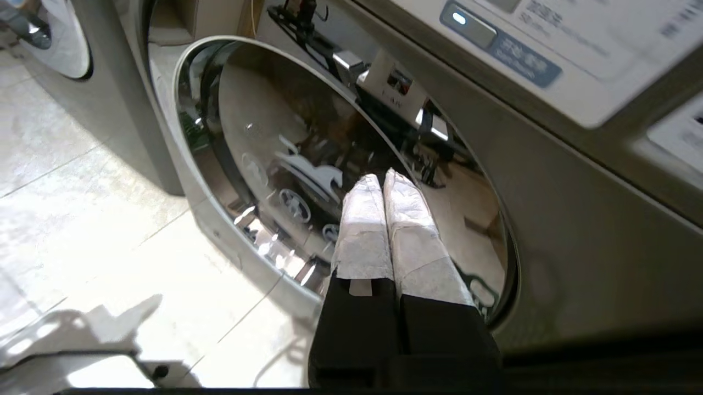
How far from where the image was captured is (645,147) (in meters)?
0.161

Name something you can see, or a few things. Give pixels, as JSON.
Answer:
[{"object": "glass door", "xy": [330, 181]}]

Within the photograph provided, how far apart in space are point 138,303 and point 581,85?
39.11 inches

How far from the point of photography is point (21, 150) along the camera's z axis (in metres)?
0.991

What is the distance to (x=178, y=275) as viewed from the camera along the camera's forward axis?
3.003ft

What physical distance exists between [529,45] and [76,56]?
2.464 feet

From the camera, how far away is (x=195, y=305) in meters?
0.890

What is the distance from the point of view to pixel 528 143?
0.634ft

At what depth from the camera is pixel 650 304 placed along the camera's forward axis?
225 millimetres

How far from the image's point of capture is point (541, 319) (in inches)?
11.96

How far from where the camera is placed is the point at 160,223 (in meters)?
0.972

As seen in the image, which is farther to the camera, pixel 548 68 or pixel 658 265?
pixel 658 265

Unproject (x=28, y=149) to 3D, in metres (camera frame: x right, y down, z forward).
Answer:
(-0.916, -0.131, 0.998)

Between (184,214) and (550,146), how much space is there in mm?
993

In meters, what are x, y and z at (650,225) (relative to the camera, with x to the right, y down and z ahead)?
(0.158, 0.016, 0.186)

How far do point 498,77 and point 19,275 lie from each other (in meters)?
1.116

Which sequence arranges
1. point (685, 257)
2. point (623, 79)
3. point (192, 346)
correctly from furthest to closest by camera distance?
point (192, 346)
point (685, 257)
point (623, 79)

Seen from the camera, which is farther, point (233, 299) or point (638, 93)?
point (233, 299)
